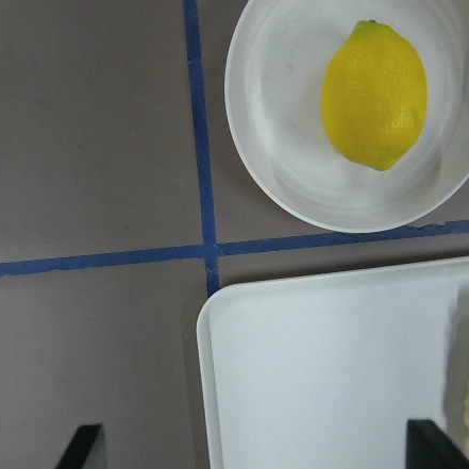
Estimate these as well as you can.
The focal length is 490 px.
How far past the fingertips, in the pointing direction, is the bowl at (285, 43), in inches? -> Around 8.0 in.
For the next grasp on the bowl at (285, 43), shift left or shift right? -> Right.
